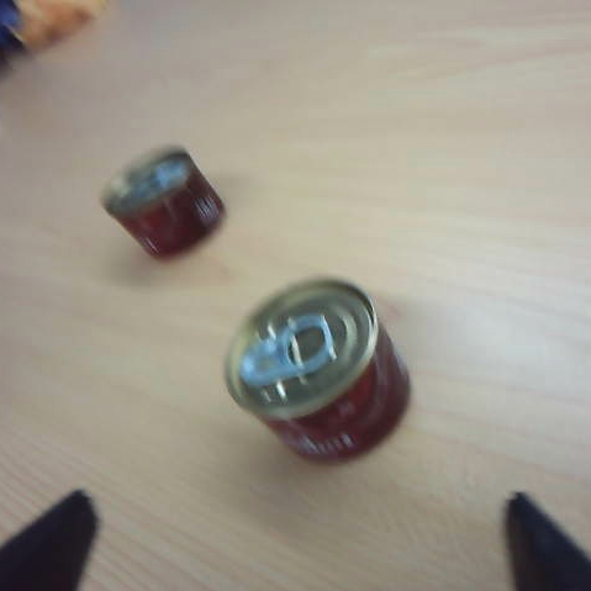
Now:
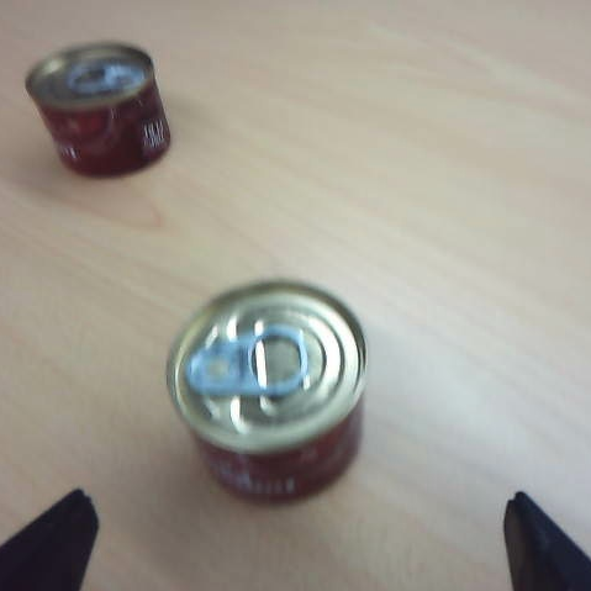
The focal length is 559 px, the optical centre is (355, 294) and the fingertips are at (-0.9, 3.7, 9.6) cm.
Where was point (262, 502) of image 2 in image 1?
[334, 461]
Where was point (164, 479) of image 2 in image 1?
[258, 463]
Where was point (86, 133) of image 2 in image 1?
[157, 228]
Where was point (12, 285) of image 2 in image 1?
[129, 356]
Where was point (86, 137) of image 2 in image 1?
[158, 231]
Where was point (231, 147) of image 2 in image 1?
[272, 197]
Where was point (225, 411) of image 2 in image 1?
[275, 395]
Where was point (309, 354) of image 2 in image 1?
[333, 333]
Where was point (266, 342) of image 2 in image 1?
[298, 334]
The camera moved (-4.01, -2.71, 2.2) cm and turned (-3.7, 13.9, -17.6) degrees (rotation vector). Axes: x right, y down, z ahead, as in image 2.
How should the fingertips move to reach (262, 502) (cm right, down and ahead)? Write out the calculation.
Same point in image 1: (334, 461)
Lens distortion: small
Corrected for the turn = (334, 461) rotated by (3.7, -13.9, 17.6) degrees = (151, 394)
Disparity in x = 151 - 262 = -111 px
Pixels from centre = 151 - 355 = -204 px
Depth = (focal length × move right - pixels from centre × move ahead) / disparity = (559 × (-4.01) - (-204) × 2.2) / (-111) = (-2241.59 - (-448.8)) / (-111) = -1792.79 / (-111) = 16.2 cm
Right of the camera = (x - centre x) × depth / focal length = (262 - 355) × 16.2 / 559 = -2.7 cm
Down from the camera = (y - centre y) × depth / focal length = (502 - 294) × 16.2 / 559 = 6.0 cm
Offset = (right, down, depth) - fingertips = (-2.7, 6.0, 16.2) - (-0.9, 3.7, 9.6) = (-1.8, 2.3, 6.6) cm
Between the fingers? no
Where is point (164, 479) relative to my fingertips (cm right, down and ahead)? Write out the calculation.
Same point in image 1: (258, 463)
Lens distortion: small
Corrected for the turn = (258, 463) rotated by (3.7, -13.9, 17.6) degrees = (68, 376)
Disparity in y = 376 - 479 = -103 px
Pixels from centre = 376 - 294 = 82 px
Depth = (focal length × move down - pixels from centre × move ahead) / disparity = (559 × (-2.71) - 82 × 2.2) / (-103) = (-1514.89 - 180.4) / (-103) = -1695.29 / (-103) = 16.5 cm
Right of the camera = (x - centre x) × depth / focal length = (164 - 355) × 16.5 / 559 = -5.6 cm
Down from the camera = (y - centre y) × depth / focal length = (479 - 294) × 16.5 / 559 = 5.5 cm
Offset = (right, down, depth) - fingertips = (-5.6, 5.5, 16.5) - (-0.9, 3.7, 9.6) = (-4.7, 1.8, 6.9) cm
Between the fingers? no
